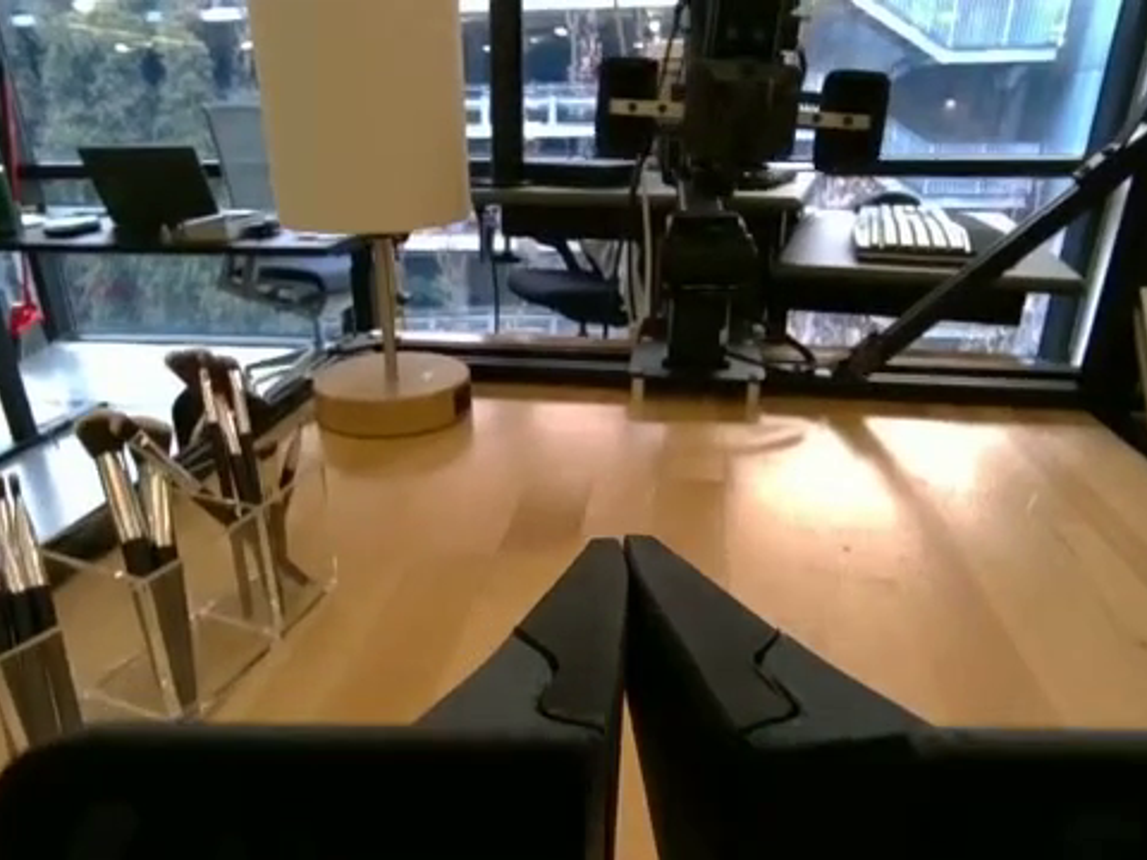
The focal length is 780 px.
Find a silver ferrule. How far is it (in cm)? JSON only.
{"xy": [108, 464], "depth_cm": 36.3}
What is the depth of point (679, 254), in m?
0.674
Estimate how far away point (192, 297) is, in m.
3.479
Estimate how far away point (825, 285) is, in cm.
96.6
